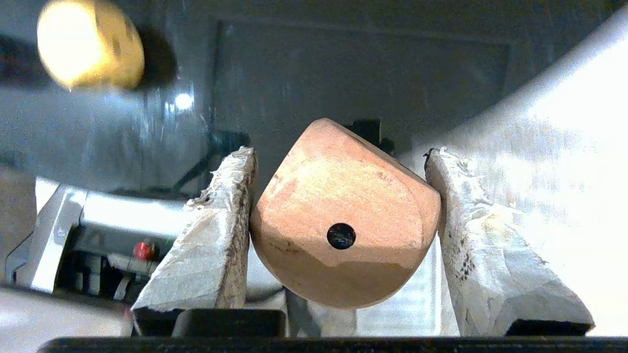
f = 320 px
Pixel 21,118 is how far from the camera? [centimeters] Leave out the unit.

28.3

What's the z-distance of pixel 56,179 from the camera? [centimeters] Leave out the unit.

28.6

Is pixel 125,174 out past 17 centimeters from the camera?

yes

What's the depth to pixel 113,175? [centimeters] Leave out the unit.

27.8

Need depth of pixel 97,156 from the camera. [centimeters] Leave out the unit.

27.9

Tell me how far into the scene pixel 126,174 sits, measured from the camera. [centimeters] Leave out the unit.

27.6

